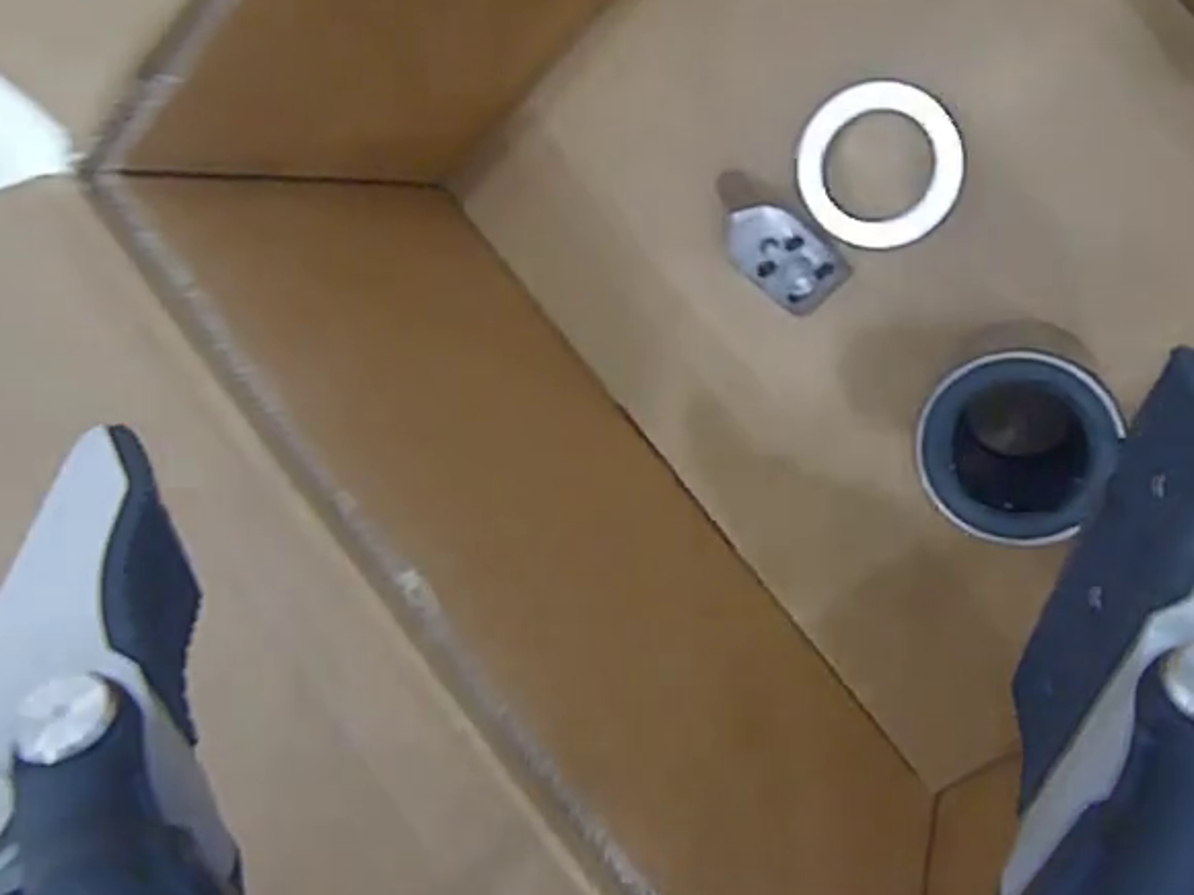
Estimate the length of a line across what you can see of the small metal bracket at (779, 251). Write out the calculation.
True span ≈ 4.5 cm
Edges: (728, 207), (831, 296)
Span in pixels = sqrt((831 - 728)^2 + (296 - 207)^2) = 136 px
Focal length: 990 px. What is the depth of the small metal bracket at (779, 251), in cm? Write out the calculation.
Distance from the camera = focal length * true span / span in pixels = 990 * 4.5 / 136 = 32.8 cm
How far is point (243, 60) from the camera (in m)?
0.24
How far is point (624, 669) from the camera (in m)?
0.26
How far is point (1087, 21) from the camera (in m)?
0.28
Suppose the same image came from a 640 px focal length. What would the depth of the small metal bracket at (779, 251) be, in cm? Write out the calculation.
Distance from the camera = focal length * true span / span in pixels = 640 * 4.5 / 136 = 21.2 cm
